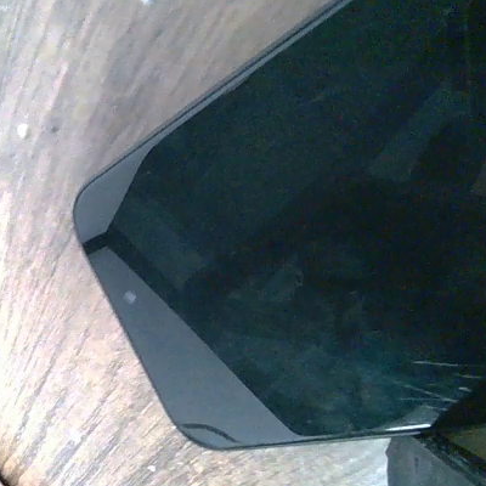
Distance of the phone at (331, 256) from the gripper fingertips in mm? A rough figure will do.
Roughly 47 mm
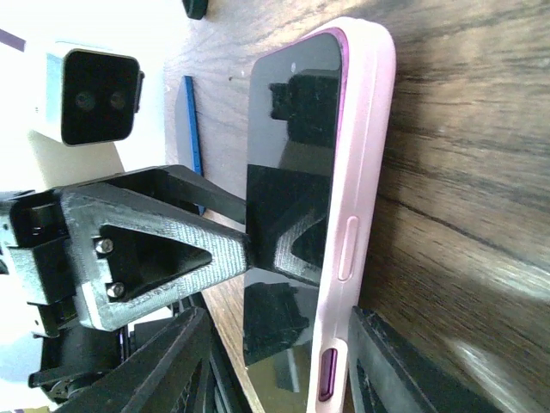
Distance of the phone from the gripper fingertips in mm? A rough figure will do.
Roughly 66 mm
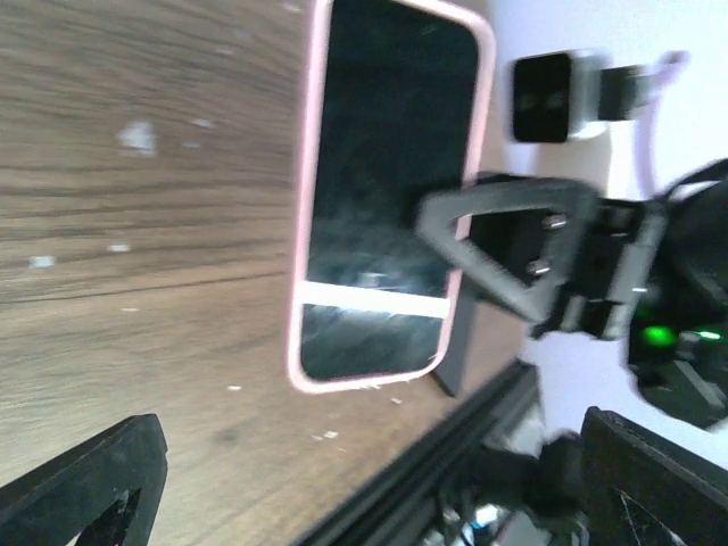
Distance of the pink phone case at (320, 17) from the gripper fingertips in mm? A rough figure will do.
Roughly 130 mm
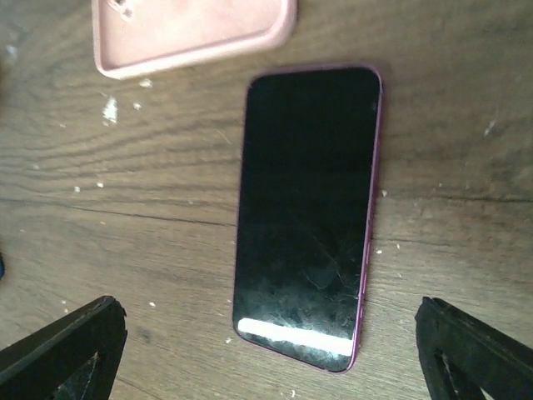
Distance of the pink phone case at (143, 37) from the gripper fingertips in mm? A rough figure will do.
Roughly 206 mm
